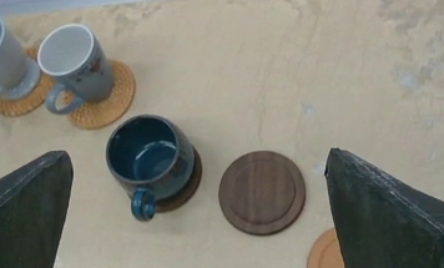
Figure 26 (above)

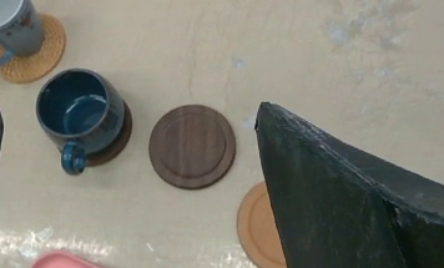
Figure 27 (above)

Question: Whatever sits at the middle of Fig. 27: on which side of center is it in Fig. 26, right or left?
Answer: Right.

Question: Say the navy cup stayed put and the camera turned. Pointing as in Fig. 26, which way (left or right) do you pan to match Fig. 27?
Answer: Right.

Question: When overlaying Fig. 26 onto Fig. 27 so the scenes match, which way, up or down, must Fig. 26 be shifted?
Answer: Up.

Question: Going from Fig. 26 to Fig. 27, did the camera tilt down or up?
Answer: Down.

